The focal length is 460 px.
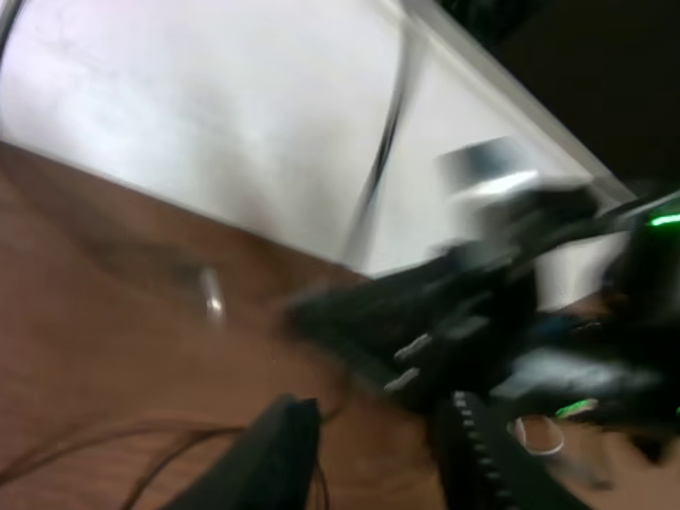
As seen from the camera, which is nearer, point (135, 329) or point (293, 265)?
point (135, 329)

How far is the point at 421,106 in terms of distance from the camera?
52.6 centimetres

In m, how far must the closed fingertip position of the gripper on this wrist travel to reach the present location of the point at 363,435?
0.570

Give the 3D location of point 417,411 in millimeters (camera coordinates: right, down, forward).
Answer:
(36, 72, 208)

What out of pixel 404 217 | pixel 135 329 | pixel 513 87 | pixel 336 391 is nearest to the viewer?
pixel 135 329

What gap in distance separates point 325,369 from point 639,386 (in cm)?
47.7

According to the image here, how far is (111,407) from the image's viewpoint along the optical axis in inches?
17.80

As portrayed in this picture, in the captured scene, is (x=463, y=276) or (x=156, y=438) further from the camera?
(x=156, y=438)

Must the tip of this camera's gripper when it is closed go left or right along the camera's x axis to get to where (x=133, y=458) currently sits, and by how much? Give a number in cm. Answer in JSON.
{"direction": "left", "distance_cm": 19.8}

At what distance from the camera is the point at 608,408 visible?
0.666 feet

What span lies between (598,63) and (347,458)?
0.702 metres

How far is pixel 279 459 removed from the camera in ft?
0.248

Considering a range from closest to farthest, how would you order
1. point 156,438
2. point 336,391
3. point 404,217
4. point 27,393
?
point 27,393 < point 156,438 < point 336,391 < point 404,217

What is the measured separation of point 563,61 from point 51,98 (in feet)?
2.310

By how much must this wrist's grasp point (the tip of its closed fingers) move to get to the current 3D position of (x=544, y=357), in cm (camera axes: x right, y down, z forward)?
(8.7, 1.3, 10.9)

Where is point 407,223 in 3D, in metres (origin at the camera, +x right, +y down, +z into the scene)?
(0.104, -0.049, 0.701)

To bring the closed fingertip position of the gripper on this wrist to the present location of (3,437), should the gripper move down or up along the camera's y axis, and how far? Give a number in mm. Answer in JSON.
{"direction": "down", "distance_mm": 114}

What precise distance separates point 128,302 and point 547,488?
0.525 meters

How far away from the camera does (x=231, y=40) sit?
449mm

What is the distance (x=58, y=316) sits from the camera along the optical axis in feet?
1.526

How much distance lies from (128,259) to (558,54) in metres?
0.698

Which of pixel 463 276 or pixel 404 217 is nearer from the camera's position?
pixel 463 276

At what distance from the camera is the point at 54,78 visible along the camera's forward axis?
1.533 ft

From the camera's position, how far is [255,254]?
2.187ft

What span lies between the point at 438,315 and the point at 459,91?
0.388 m

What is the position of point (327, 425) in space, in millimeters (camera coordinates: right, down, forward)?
(-14, 221, 597)

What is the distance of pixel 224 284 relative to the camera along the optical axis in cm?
60.7
